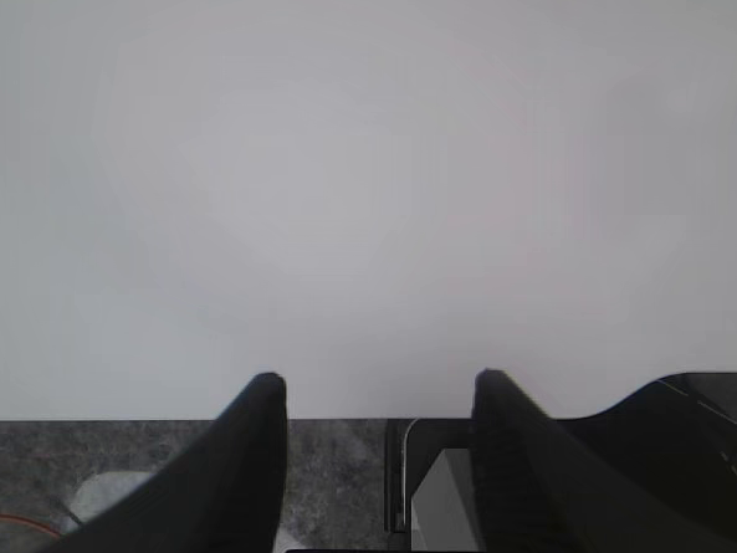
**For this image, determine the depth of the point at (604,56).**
32.5 cm

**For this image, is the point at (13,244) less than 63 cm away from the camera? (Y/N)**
Y

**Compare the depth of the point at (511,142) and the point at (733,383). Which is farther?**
The point at (733,383)

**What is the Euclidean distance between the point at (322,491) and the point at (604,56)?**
96.2 cm

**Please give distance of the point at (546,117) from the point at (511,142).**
2.3 cm

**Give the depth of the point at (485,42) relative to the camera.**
32.6 cm

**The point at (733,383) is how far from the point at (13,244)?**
124.1 cm

